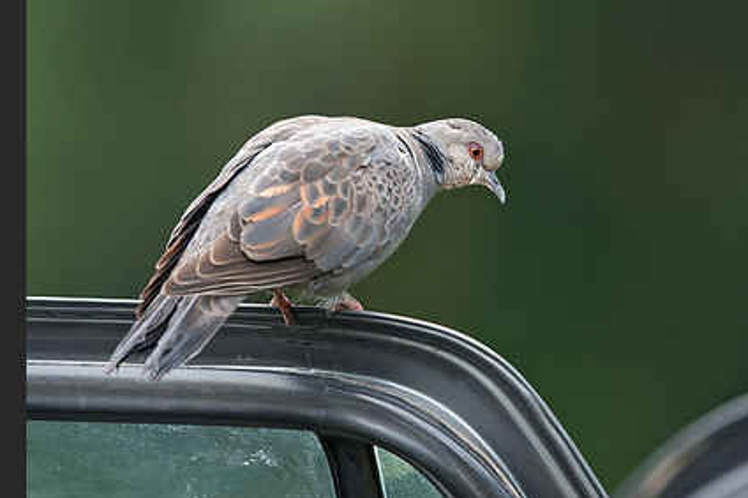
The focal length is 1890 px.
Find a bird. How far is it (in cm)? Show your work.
Location: (299, 221)
Edges: (104, 366), (475, 122)
Apparent size = sqrt((475 - 104)^2 + (366 - 122)^2) = 444 px
Physical size ≈ 23.5 cm
Distance = focal length * physical size / apparent size = 1890 * 23.5 / 444 = 100.0 cm
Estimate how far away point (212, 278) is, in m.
0.919
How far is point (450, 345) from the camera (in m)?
0.794
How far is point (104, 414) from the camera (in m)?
0.756
